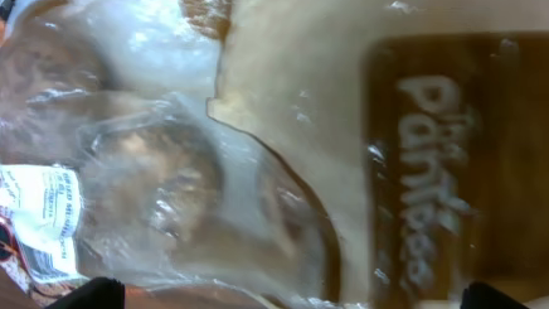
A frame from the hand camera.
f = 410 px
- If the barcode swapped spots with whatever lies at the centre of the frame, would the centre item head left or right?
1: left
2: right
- 1
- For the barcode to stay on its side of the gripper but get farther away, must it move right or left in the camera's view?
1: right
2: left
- 2
